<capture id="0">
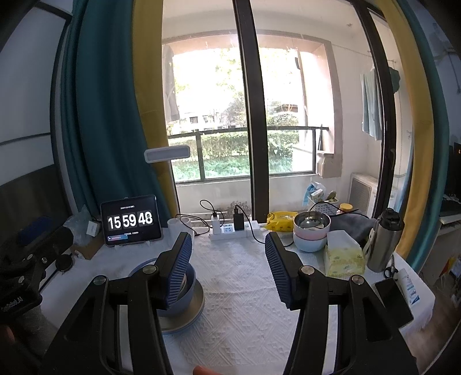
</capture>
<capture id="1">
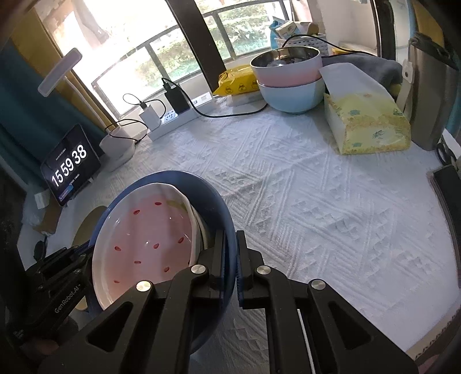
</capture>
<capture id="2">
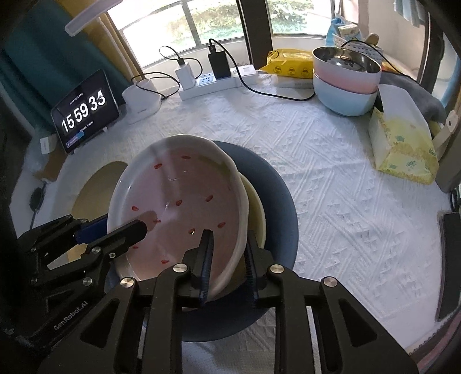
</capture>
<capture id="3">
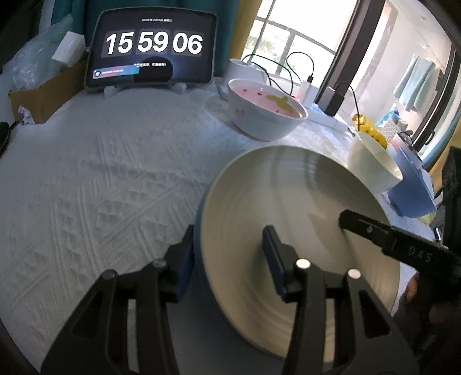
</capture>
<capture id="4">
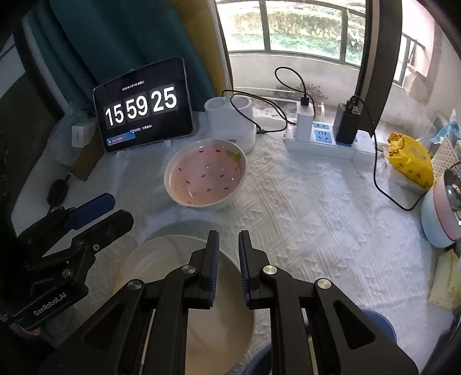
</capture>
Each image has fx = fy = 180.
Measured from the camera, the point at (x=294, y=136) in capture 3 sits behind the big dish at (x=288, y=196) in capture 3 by 12 cm.
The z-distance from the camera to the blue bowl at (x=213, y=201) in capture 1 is 13 cm.
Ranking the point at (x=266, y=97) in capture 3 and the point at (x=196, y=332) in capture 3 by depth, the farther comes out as the point at (x=266, y=97) in capture 3.
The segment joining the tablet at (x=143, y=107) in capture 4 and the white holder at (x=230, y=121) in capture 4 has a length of 20 cm.
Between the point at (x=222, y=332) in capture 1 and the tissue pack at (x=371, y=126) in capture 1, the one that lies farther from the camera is the tissue pack at (x=371, y=126) in capture 1.
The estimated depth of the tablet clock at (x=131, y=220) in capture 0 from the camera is 61 cm.
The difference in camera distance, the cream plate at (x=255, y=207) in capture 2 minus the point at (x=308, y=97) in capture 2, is -17 cm.
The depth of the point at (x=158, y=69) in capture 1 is 148 cm.
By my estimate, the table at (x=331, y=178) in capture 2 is 20 cm from the camera.
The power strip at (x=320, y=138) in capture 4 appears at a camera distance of 29 cm.
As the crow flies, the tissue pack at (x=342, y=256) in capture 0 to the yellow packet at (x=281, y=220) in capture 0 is 26 cm.
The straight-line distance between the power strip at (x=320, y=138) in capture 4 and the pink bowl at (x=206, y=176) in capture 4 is 22 cm.
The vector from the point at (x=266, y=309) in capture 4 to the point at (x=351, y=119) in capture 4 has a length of 31 cm.
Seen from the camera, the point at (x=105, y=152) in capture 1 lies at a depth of 41 cm.
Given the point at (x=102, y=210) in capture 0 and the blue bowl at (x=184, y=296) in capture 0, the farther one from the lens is the point at (x=102, y=210) in capture 0.
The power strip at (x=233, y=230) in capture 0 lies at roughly 64 cm from the camera.
